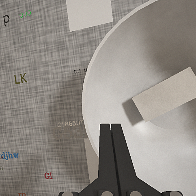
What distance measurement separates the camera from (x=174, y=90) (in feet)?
0.61

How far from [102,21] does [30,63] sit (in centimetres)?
12.3

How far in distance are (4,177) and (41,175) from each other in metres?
0.07

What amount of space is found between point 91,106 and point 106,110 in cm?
2.8

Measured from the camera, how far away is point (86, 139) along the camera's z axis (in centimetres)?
24.1

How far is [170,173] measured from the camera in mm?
181

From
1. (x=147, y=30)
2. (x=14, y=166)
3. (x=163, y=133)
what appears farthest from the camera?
(x=14, y=166)

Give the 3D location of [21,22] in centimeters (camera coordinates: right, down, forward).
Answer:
(-11.6, -11.4, 25.7)

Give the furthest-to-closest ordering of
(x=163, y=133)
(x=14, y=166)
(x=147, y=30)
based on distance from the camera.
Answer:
(x=14, y=166) > (x=163, y=133) > (x=147, y=30)

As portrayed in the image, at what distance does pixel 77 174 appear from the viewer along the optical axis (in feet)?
0.81

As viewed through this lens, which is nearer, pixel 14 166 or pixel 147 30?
pixel 147 30

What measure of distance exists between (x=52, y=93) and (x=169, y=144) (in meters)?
0.17

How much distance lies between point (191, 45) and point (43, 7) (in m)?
0.20

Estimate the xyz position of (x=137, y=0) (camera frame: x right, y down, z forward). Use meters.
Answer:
(0.050, -0.123, 0.220)

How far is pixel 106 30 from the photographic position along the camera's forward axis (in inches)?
9.03

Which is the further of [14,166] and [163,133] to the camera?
[14,166]

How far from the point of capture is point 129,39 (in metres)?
0.18

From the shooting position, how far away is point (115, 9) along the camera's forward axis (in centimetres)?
22.6

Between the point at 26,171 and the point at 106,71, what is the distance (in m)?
0.21

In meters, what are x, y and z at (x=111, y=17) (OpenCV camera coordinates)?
(0.018, -0.107, 0.227)

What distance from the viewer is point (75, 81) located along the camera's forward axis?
0.793ft

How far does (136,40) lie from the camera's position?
0.18 m

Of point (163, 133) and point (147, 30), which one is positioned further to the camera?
point (163, 133)
